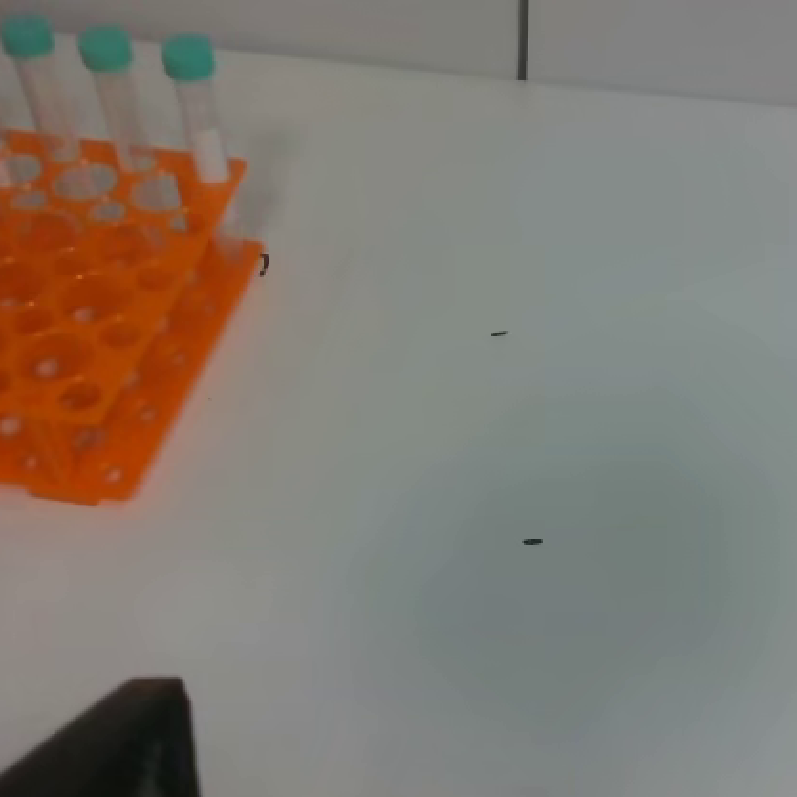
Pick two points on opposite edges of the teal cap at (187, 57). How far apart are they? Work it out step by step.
Real size: about 2.0 cm
Opposite edges: (163, 57), (213, 57)
Apparent size = 213 - 163 = 50 px
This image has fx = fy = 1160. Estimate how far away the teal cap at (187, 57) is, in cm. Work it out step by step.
Distance from the camera = focal length * real size / apparent size = 1160 * 2.0 / 50 = 46.4 cm
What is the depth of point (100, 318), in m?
0.482
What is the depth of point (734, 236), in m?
0.599
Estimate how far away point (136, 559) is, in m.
0.459
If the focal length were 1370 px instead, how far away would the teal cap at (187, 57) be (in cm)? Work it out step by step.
Distance from the camera = focal length * real size / apparent size = 1370 * 2.0 / 50 = 54.8 cm
